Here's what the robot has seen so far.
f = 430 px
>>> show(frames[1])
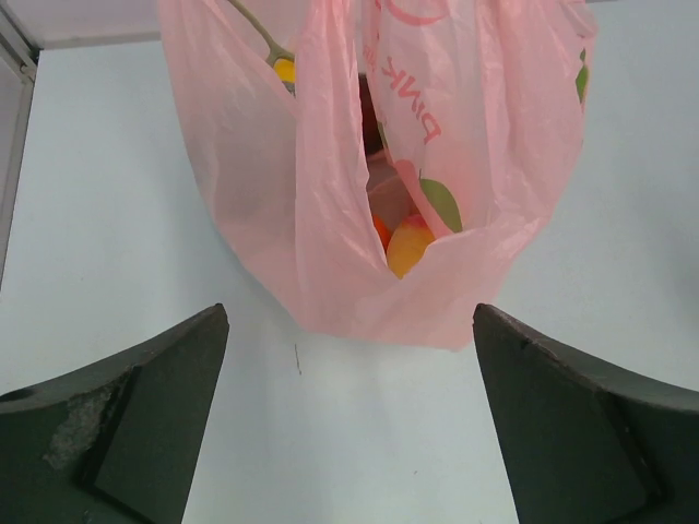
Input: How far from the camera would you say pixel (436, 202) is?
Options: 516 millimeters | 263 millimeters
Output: 263 millimeters
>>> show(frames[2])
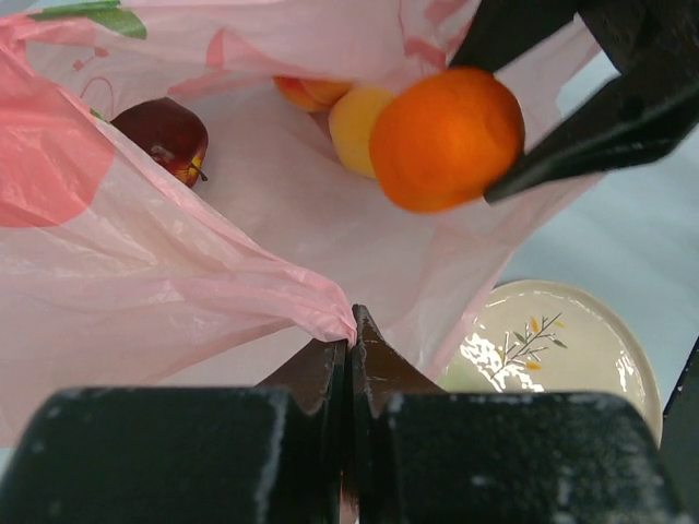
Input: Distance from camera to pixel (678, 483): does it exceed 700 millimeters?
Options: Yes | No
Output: No
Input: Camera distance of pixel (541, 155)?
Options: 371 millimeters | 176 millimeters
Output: 176 millimeters
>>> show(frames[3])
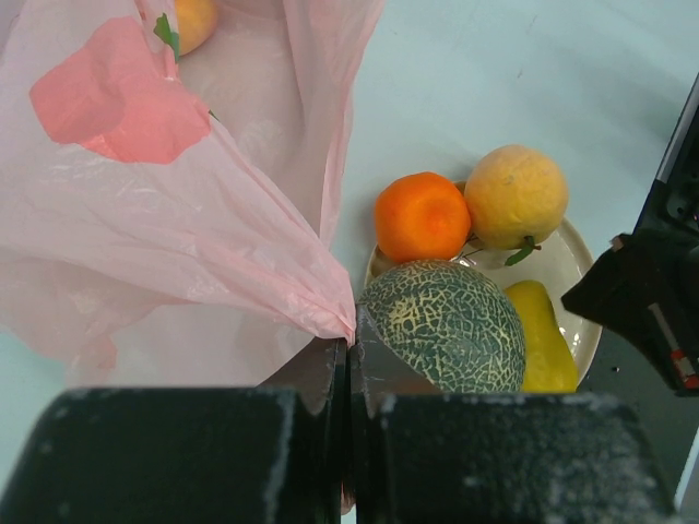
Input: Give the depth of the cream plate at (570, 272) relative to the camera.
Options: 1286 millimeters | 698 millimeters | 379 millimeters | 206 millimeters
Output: 379 millimeters
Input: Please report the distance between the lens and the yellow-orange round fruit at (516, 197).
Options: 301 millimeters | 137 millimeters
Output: 301 millimeters
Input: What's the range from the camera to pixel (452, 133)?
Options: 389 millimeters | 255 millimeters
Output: 389 millimeters
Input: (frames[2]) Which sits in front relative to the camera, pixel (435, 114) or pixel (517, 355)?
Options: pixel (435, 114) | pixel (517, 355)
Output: pixel (435, 114)
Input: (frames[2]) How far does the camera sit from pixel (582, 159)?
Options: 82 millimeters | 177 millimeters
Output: 177 millimeters
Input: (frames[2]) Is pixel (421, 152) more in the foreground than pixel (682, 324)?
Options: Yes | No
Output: Yes
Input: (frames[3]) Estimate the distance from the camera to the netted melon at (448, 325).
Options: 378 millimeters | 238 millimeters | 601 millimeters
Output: 238 millimeters
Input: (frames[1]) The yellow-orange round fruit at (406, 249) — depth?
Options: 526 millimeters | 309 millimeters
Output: 309 millimeters
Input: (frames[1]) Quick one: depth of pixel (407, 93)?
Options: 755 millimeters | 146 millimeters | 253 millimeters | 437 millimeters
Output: 253 millimeters
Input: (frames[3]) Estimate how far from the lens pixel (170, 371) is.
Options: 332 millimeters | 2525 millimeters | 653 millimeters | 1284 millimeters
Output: 332 millimeters
